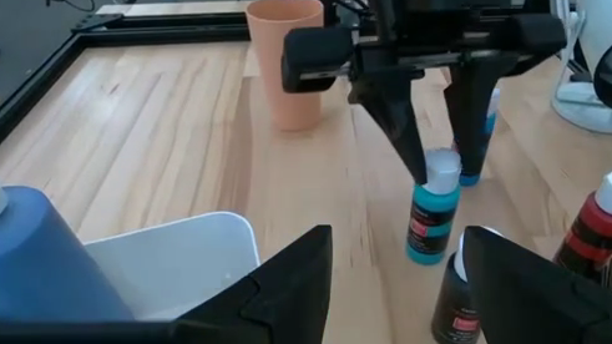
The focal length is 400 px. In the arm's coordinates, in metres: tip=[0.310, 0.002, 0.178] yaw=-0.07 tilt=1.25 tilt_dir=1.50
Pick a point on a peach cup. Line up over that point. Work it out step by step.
Peach cup: at (268, 71)
Where the gripper would land: below the picture
Offset right in the picture: about -0.108 m
Offset up in the picture: about 0.317 m
Picture right, in the arm's axes = (cos(yaw), sin(yaw)) = (cos(-0.07), sin(-0.07)) = (0.998, -0.070)
Picture up, in the arm's axes = (-sin(yaw), cos(yaw)) = (0.070, 0.998)
Move = offset right * picture right + offset up * picture up = -0.108 * (0.998, -0.070) + 0.317 * (0.070, 0.998) = (-0.086, 0.324) m
Goal = tip + move = (0.310, 0.002) + (-0.086, 0.324) = (0.224, 0.326) m
Distance to move = sqrt((-0.086)^2 + 0.324^2) = 0.335 m
Already lined up (within 0.02 m)? 0.335 >= 0.02, so no
